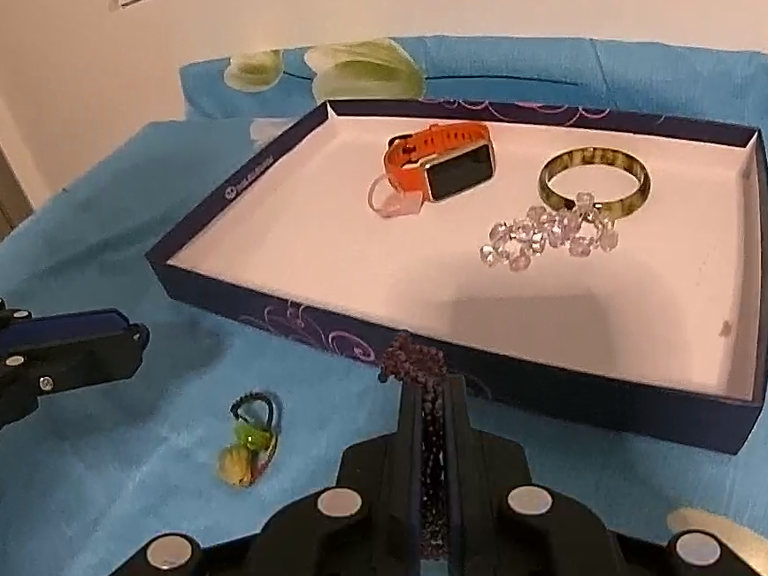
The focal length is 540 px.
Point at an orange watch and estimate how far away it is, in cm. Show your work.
Location: (446, 160)
Opposite edges: (388, 178), (492, 144)
Span in the image = √((492 − 388)² + (178 − 144)²) = 109 px
Real span ≈ 6.2 cm
Distance from the camera = focal length × real span / span in the image = 540 × 6.2 / 109 = 30.7 cm
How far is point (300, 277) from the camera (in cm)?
27.8
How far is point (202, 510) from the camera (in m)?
0.183
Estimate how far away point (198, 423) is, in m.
0.216
